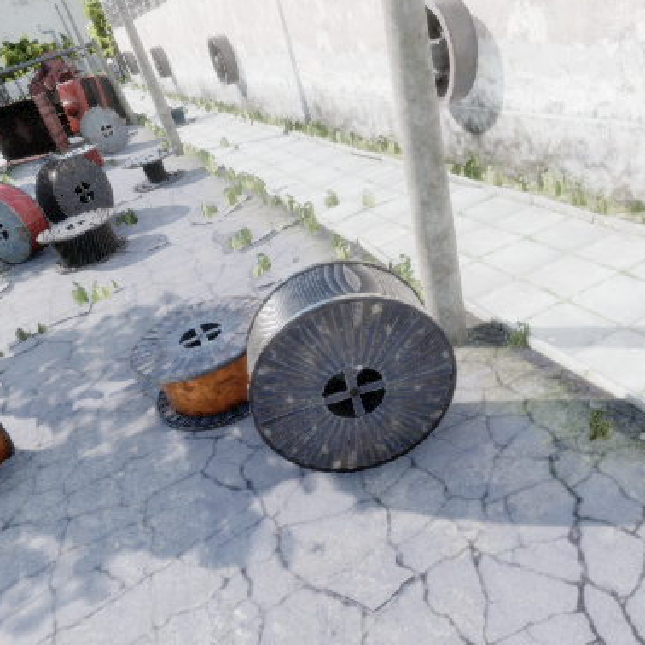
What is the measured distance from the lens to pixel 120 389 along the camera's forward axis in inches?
345

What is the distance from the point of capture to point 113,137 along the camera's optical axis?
2957 cm

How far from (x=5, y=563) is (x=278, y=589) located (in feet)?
11.4

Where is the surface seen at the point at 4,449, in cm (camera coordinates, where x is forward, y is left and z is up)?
(725, 429, -175)

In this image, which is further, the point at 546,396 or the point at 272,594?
the point at 546,396

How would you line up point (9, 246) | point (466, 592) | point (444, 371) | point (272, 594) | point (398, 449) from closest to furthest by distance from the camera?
point (466, 592), point (272, 594), point (444, 371), point (398, 449), point (9, 246)

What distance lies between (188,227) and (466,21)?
815 cm

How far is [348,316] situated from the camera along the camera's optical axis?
16.3 ft

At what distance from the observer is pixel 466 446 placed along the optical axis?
5.78 metres

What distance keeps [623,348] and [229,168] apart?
1444 cm

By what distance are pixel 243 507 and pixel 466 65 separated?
1000 centimetres

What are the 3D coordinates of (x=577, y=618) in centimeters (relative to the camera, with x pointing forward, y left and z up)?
(391, -198, -229)

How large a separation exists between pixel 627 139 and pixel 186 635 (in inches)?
376

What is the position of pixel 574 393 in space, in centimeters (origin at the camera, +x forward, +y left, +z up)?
(606, -284, -83)

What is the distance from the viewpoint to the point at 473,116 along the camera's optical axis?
41.3ft

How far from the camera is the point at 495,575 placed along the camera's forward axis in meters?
4.38

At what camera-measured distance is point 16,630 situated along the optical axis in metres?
5.15

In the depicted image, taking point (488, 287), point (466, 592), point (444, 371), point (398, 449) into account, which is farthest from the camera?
point (488, 287)

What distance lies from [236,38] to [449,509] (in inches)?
995

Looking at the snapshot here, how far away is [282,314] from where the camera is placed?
5.15 metres

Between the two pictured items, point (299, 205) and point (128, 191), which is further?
point (128, 191)

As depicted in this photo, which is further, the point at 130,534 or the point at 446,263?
the point at 446,263

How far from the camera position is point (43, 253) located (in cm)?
1696
